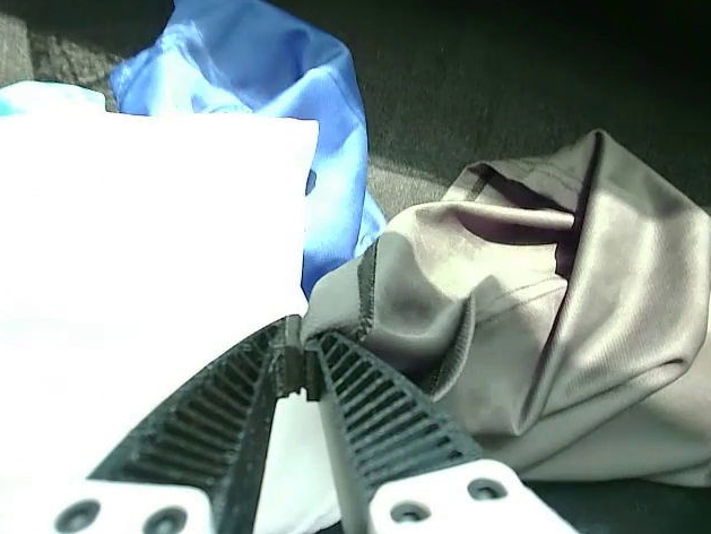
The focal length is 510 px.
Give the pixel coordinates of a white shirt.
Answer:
[142, 244]

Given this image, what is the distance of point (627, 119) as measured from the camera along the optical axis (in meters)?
0.310

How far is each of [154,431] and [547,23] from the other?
1.066 feet

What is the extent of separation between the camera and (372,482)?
0.083 meters

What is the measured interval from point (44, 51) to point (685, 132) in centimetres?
39.1

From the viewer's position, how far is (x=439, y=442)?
0.091 meters

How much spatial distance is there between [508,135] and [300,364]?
0.756 feet

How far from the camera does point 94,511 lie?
0.072 metres

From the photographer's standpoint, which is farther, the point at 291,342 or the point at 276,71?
the point at 276,71

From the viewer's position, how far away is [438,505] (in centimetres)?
7.5

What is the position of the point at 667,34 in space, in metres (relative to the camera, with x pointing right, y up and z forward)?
(0.191, 0.142, 0.316)

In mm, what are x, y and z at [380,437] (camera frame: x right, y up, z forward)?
(4, -31, 94)

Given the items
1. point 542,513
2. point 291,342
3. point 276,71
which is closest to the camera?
point 542,513

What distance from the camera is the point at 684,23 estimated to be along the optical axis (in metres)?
0.316

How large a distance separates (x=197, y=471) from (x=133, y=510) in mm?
14

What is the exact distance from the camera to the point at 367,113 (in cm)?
30.8

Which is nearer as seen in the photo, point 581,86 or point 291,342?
point 291,342

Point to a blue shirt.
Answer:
[277,98]

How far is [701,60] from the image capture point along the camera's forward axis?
12.40 inches
